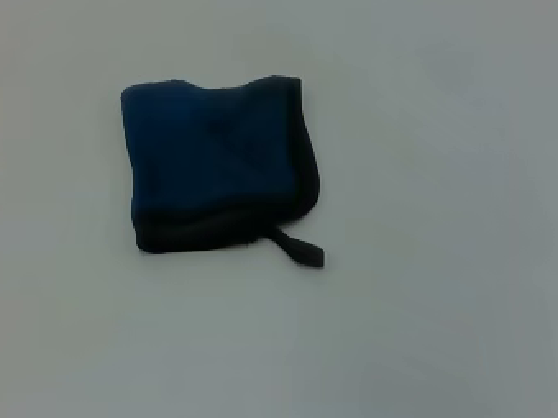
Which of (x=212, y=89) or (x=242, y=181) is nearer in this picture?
(x=242, y=181)

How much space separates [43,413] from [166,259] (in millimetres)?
110

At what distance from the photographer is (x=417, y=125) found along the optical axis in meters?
0.608

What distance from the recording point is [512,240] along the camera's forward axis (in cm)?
55.3

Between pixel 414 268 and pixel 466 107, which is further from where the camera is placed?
pixel 466 107

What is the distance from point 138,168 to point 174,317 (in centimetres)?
9.7

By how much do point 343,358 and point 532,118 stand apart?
200 mm

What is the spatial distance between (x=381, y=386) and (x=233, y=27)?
0.279 m

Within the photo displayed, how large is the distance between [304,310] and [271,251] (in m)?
0.043

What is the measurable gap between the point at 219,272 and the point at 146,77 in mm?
159

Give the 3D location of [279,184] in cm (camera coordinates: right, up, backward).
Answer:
(0.0, 1.4, -56.6)

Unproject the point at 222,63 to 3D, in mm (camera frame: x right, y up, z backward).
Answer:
(-36, 93, -647)

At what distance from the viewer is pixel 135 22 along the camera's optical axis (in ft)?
2.210

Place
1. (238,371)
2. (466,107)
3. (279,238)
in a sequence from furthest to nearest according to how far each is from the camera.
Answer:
(466,107) > (279,238) > (238,371)

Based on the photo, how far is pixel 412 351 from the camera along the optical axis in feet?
1.681

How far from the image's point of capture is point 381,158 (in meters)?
0.593

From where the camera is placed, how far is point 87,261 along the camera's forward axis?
557mm

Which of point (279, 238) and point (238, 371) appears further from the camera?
point (279, 238)

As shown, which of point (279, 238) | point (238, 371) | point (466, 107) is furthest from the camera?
point (466, 107)

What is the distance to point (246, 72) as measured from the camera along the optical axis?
64.1 centimetres

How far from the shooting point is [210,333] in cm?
52.4

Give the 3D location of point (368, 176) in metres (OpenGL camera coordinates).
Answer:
(0.052, 0.019, -0.585)

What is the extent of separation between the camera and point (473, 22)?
66.0cm
